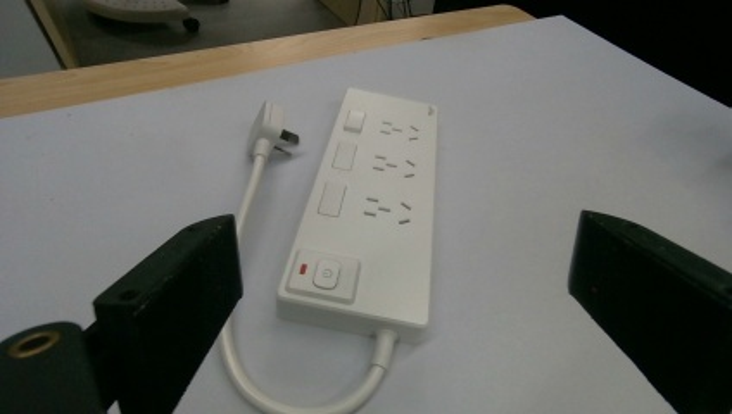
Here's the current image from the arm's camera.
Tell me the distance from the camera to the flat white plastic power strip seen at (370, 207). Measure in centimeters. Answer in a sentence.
Seen from the camera, the flat white plastic power strip seen at (370, 207) lies at a depth of 25.1 centimeters.
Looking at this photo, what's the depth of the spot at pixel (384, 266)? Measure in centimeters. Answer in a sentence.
The distance from the camera to the spot at pixel (384, 266) is 22.4 centimeters.
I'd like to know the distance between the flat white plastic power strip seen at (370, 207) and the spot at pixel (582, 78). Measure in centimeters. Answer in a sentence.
Taking depth into account, the flat white plastic power strip seen at (370, 207) and the spot at pixel (582, 78) are 38.5 centimeters apart.
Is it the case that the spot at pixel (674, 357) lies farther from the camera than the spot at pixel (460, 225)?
Nope
